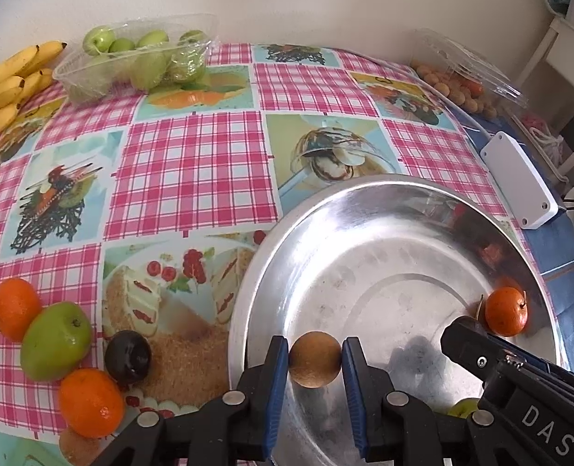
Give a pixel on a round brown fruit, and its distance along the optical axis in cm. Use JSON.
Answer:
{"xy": [315, 359], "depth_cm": 11.7}

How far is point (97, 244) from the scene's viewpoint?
0.166 m

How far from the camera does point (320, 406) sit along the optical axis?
13.3 centimetres

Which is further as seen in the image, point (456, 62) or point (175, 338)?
point (456, 62)

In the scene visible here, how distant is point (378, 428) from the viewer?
0.062 meters

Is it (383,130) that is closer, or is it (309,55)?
(383,130)

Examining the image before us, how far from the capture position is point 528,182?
0.742 feet

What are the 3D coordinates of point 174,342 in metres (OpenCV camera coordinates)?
(-0.064, 0.059, 0.143)

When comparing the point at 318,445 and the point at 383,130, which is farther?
the point at 383,130

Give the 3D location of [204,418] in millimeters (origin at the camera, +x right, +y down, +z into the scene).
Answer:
(-24, 51, 65)

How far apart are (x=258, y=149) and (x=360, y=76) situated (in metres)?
0.223

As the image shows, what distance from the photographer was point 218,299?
159 millimetres

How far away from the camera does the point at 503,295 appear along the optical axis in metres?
0.157

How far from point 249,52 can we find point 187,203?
0.885 ft

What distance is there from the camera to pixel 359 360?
97mm

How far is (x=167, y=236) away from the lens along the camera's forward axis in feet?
0.577

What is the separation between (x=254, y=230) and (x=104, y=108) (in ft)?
0.764

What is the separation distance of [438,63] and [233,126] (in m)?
0.403
